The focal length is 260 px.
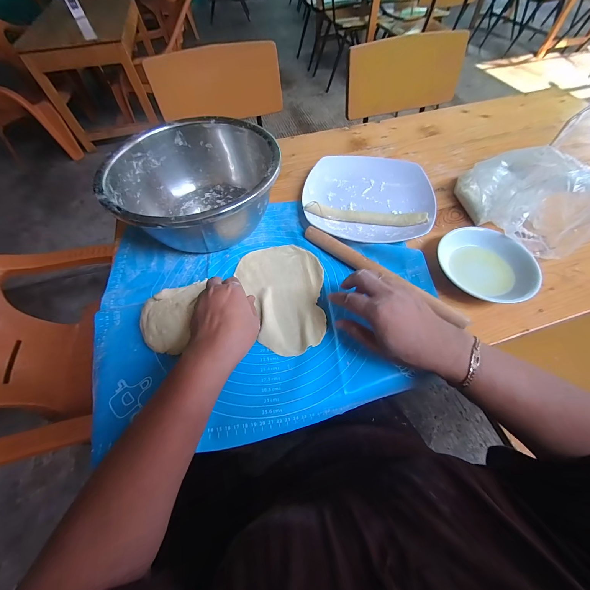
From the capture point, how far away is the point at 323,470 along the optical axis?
1.076 feet

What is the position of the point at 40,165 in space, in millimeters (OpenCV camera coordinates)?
(-1614, -821, 1682)

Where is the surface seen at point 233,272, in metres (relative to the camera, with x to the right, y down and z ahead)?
(-0.098, -0.036, 0.422)

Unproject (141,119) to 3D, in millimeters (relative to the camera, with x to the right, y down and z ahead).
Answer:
(-1019, -1167, 1743)

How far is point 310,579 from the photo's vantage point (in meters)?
0.199

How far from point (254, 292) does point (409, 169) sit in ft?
1.286

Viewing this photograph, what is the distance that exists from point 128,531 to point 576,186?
60.1cm

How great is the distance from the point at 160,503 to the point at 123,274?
0.329 m

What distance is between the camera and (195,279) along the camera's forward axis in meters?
0.417

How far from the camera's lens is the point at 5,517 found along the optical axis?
0.810m

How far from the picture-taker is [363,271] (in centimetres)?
31.1

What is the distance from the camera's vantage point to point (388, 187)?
501 mm

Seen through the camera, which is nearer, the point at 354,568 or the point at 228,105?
the point at 354,568

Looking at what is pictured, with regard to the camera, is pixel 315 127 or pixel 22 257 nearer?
pixel 22 257

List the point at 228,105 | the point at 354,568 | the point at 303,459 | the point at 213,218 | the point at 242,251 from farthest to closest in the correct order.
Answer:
the point at 228,105
the point at 242,251
the point at 303,459
the point at 213,218
the point at 354,568

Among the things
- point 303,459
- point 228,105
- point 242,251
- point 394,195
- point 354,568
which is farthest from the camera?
point 228,105

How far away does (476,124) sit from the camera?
0.616m

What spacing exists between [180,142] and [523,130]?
2.439ft

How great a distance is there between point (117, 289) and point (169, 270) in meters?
0.079

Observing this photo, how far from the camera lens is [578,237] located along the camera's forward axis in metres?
0.395

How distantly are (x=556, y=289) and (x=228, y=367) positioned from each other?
1.577 feet

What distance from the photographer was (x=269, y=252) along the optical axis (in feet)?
1.426

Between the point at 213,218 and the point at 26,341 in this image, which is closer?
the point at 213,218
